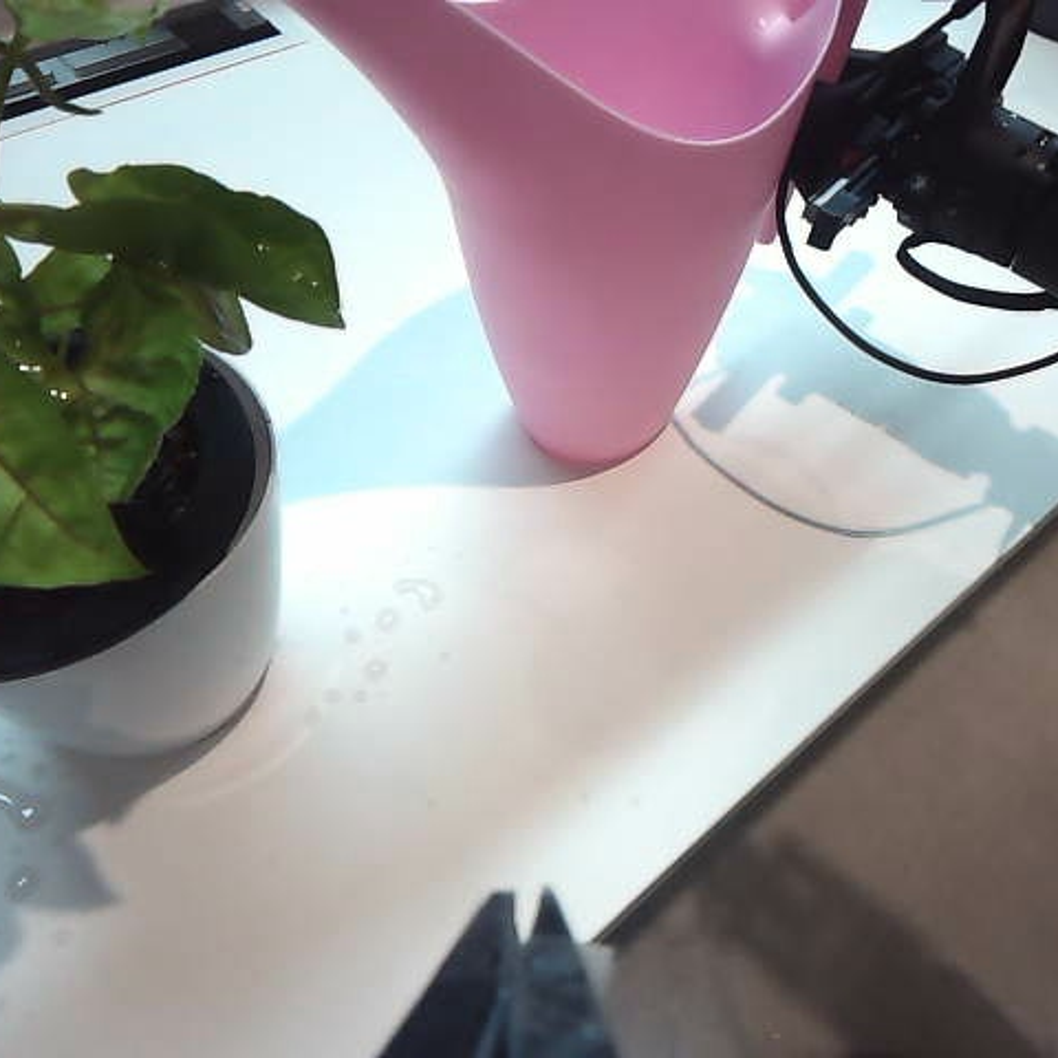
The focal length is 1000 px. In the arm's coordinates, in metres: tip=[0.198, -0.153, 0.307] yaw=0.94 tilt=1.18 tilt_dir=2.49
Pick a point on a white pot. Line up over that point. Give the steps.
White pot: pixel (111, 640)
Where the gripper would land: below the image
Error right in the image ≈ -0.123 m
Error up in the image ≈ 0.119 m
Image right, in the arm's axes = (cos(yaw), sin(yaw)) = (cos(0.94), sin(0.94)) = (0.590, 0.808)
Image up, in the arm's axes = (-sin(yaw), cos(yaw)) = (-0.808, 0.590)
Move = error right * image right + error up * image up = -0.123 * (0.590, 0.808) + 0.119 * (-0.808, 0.590) = (-0.169, -0.029) m
New position = tip + move = (0.198, -0.153) + (-0.169, -0.029) = (0.029, -0.182) m
Distance to move = sqrt((-0.169)^2 + (-0.029)^2) = 0.171 m
Lined up already (within 0.02 m)? 0.171 >= 0.02, so no
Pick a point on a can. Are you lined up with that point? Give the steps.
Can: pixel (605, 197)
Where the gripper would land: below the image
Error right in the image ≈ 0.006 m
Error up in the image ≈ 0.258 m
Image right, in the arm's axes = (cos(yaw), sin(yaw)) = (cos(0.94), sin(0.94)) = (0.590, 0.808)
Image up, in the arm's axes = (-sin(yaw), cos(yaw)) = (-0.808, 0.590)
Move = error right * image right + error up * image up = 0.006 * (0.590, 0.808) + 0.258 * (-0.808, 0.590) = (-0.205, 0.157) m
New position = tip + move = (0.198, -0.153) + (-0.205, 0.157) = (-0.007, 0.004) m
Distance to move = sqrt((-0.205)^2 + 0.157^2) = 0.258 m
Lined up (within 0.02 m)? 0.258 >= 0.02, so no
